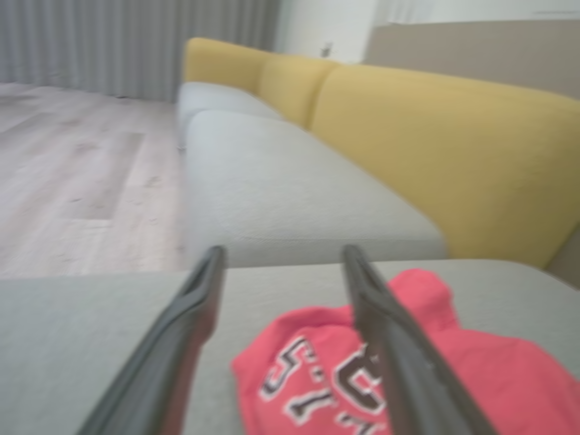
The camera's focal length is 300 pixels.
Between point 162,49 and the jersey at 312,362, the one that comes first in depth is the jersey at 312,362.
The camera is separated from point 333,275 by 0.39 meters.
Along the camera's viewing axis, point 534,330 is 0.36 meters out.
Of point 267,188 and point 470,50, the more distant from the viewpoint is point 470,50.
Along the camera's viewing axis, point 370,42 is 1.65 meters out.
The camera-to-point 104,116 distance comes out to 2.19 meters.
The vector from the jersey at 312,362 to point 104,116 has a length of 2.58 meters.
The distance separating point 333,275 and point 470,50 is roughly 1.13 meters.
